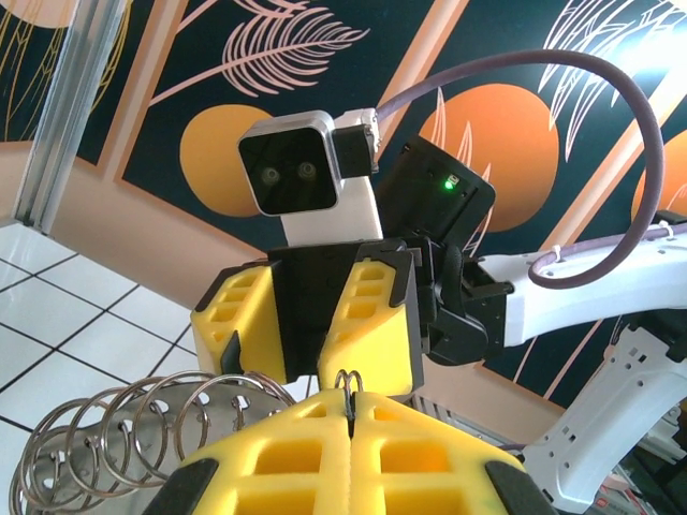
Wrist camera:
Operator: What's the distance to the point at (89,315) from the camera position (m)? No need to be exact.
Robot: approximately 0.54 m
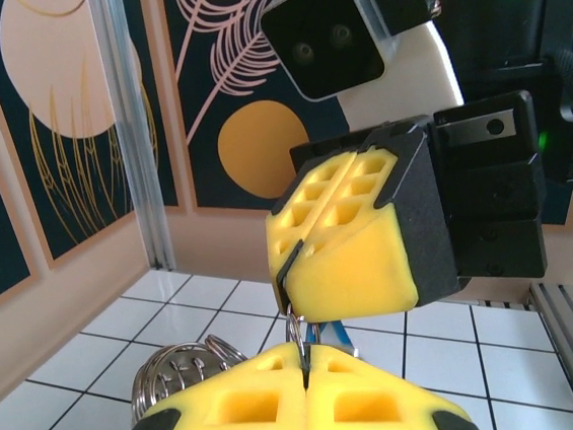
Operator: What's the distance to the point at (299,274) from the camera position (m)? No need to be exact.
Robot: approximately 0.11 m
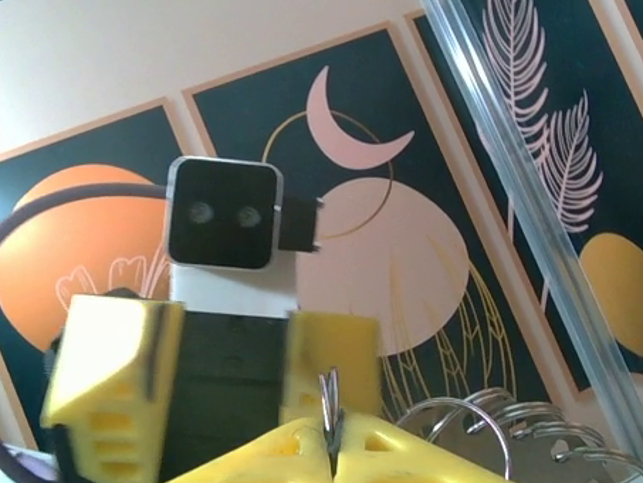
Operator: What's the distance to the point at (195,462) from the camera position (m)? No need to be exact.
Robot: approximately 0.18 m
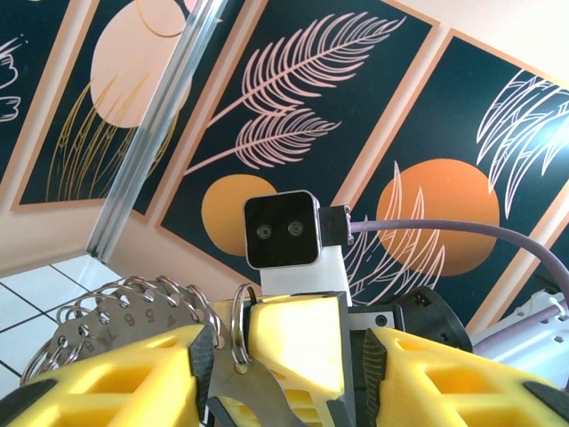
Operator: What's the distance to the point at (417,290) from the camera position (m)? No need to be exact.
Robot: approximately 0.26 m
